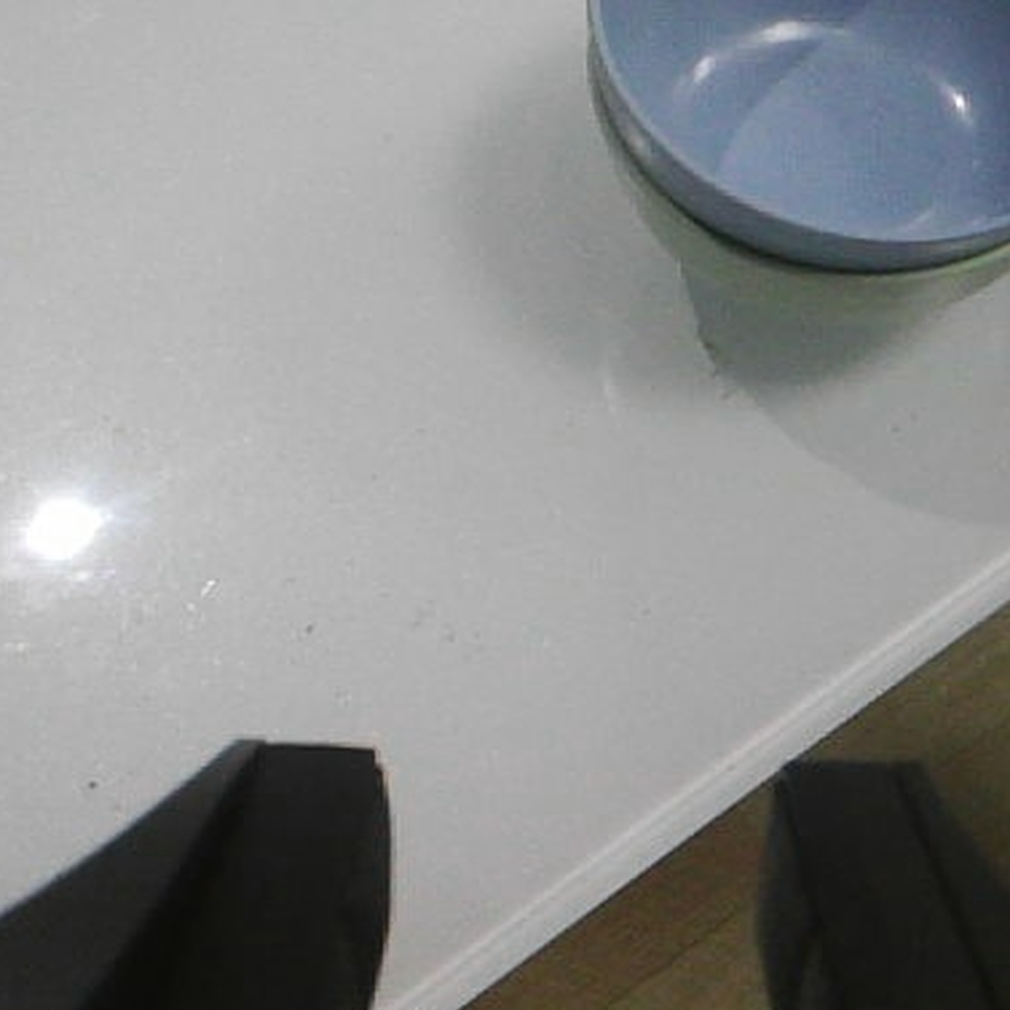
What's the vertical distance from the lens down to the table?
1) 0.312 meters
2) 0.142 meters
1
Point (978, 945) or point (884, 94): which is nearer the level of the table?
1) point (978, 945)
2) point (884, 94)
2
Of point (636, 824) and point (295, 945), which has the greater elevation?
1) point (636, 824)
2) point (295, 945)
2
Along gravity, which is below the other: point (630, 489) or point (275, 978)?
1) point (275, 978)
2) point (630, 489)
2
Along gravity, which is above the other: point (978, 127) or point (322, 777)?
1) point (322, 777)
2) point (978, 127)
1
